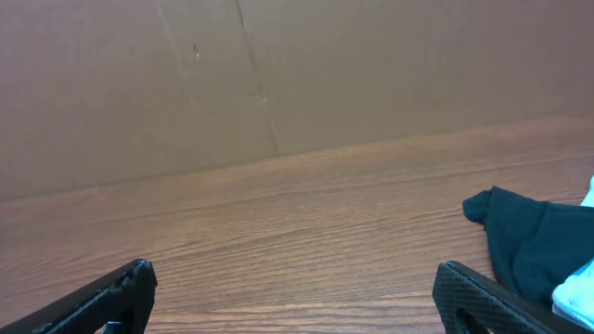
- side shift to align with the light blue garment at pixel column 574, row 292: Right: 20.2 cm
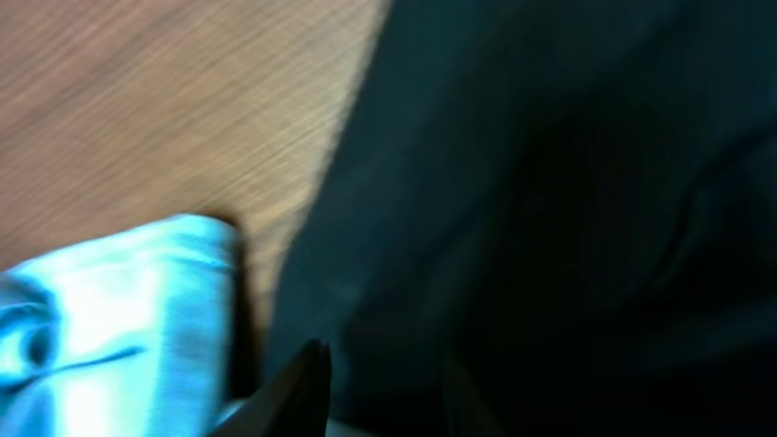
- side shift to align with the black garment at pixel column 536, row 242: Right: 4.8 cm
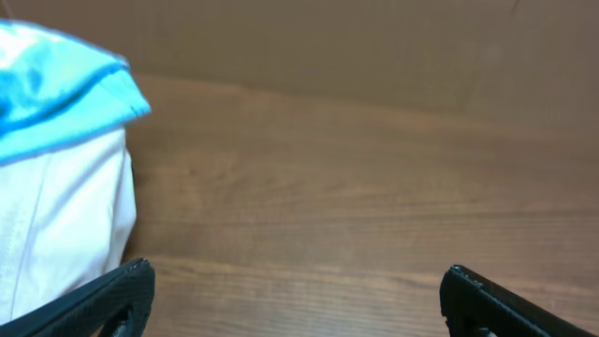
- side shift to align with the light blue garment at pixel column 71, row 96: Left: 18.1 cm
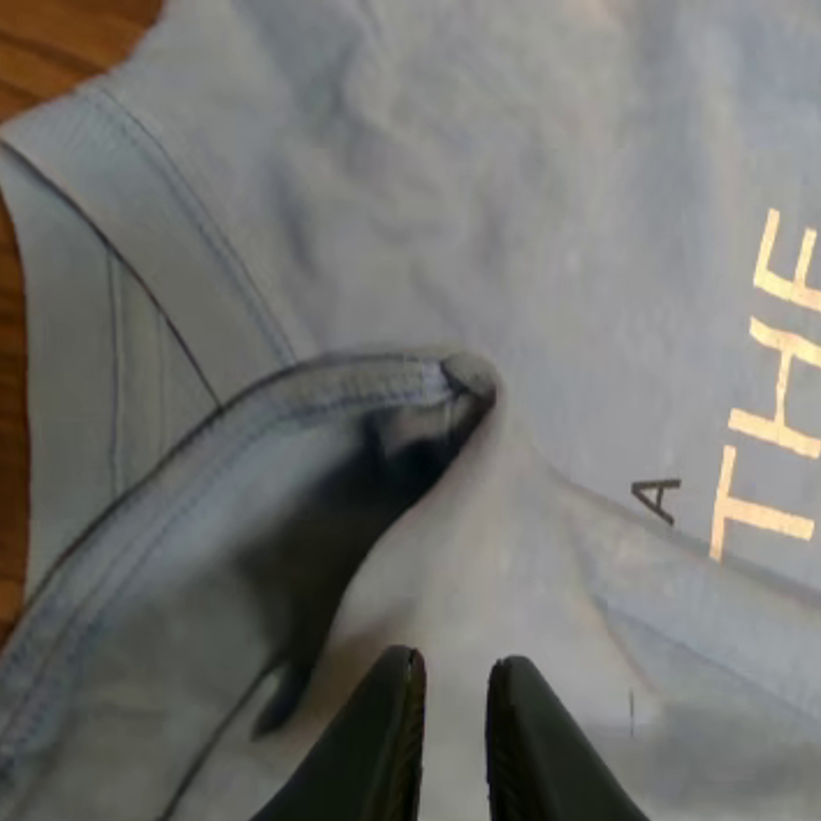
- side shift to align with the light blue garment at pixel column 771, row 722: Right: 8.2 cm
